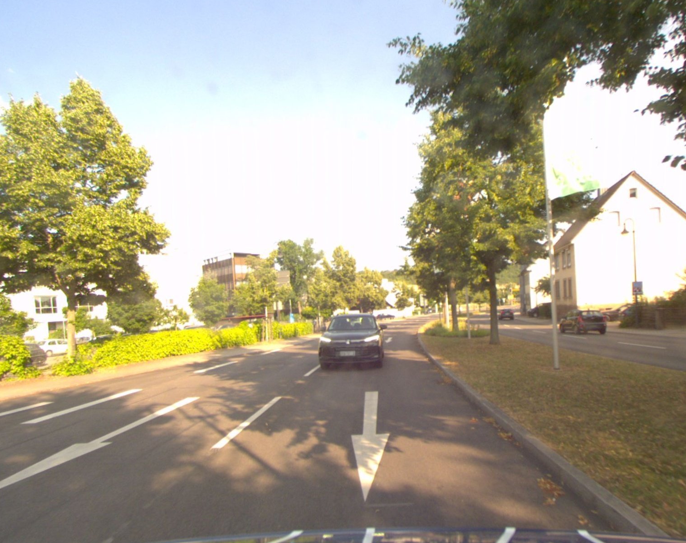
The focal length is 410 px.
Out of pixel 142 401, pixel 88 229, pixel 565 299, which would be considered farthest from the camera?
pixel 565 299

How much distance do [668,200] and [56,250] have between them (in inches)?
1616

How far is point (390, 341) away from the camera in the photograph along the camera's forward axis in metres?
24.1

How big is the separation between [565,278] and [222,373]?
35.9 m

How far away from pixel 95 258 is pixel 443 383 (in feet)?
31.3

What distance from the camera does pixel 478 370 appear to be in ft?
33.5

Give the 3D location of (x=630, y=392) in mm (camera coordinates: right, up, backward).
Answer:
(5085, -2108, -6714)

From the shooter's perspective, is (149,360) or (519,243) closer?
(519,243)

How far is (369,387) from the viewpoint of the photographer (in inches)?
359

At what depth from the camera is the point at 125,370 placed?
1455 centimetres

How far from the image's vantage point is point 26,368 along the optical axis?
12.7 m

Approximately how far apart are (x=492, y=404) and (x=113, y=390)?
30.3ft

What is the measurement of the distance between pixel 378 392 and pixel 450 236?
21.8 feet

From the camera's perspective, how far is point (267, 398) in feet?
28.0

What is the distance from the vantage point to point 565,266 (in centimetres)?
3869

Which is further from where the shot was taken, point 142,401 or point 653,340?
point 653,340

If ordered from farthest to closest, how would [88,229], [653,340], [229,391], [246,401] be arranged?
[653,340]
[88,229]
[229,391]
[246,401]

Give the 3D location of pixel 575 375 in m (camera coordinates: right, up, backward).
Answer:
(5.27, -2.33, -8.75)

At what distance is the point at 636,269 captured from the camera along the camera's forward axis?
33356mm

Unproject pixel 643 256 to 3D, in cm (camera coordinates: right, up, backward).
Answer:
(2534, 117, -3333)

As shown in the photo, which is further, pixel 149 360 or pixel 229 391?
pixel 149 360

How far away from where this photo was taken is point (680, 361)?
36.1 ft

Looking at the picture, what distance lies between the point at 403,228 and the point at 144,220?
29.8 ft
